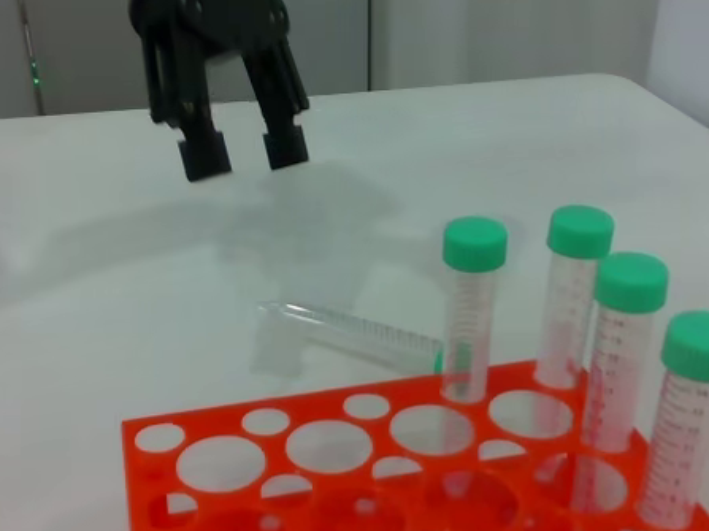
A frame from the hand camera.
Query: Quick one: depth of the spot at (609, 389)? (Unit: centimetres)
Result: About 32.1 cm from the camera.
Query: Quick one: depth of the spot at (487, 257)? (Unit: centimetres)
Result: About 31.7 cm from the camera.
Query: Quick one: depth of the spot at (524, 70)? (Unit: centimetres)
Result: About 137.0 cm from the camera.
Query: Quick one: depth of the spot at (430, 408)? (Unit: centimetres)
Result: About 36.3 cm from the camera.
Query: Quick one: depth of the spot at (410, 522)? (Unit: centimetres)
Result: About 30.9 cm from the camera.
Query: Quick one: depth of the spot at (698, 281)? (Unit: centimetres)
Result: About 55.5 cm from the camera.
